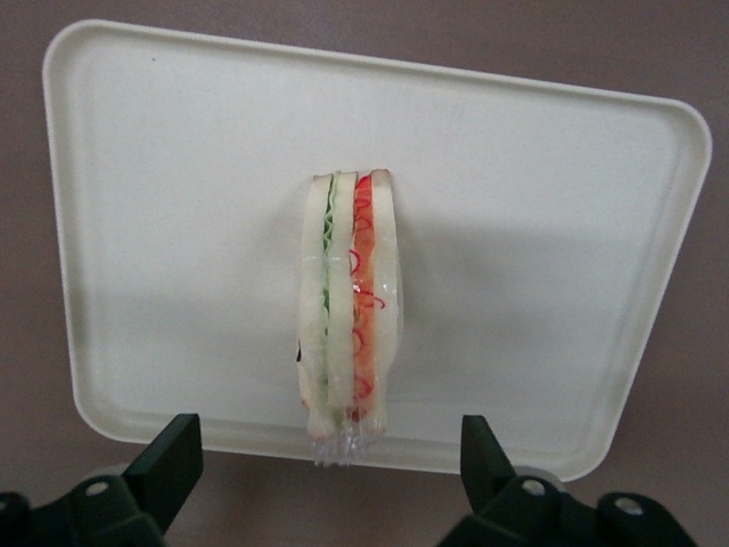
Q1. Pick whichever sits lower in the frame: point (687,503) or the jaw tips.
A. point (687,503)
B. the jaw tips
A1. A.

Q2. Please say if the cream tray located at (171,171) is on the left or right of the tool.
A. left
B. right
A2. A.

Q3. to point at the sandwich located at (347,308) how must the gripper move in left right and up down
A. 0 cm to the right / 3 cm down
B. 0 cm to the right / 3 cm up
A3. B.

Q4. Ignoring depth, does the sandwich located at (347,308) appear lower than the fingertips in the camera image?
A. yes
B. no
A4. B.

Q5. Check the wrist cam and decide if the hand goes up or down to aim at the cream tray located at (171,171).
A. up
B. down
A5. A.

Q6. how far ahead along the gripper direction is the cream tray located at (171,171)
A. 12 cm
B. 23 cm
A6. A.

